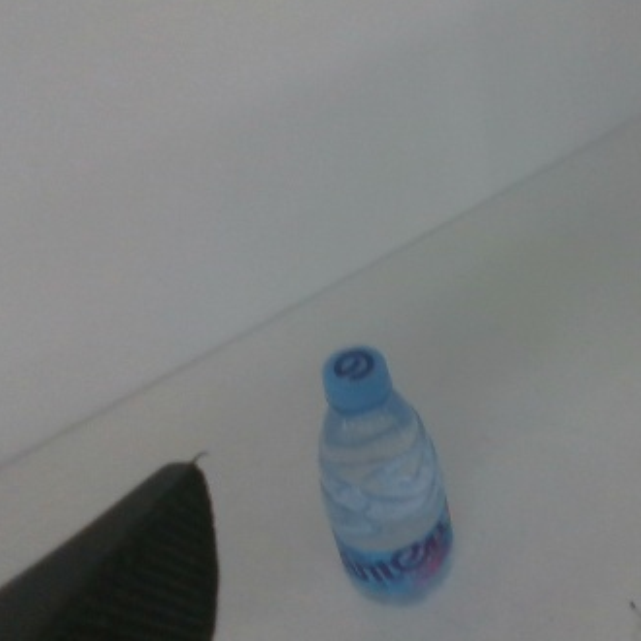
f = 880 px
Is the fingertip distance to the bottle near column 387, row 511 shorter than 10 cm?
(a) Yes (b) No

b

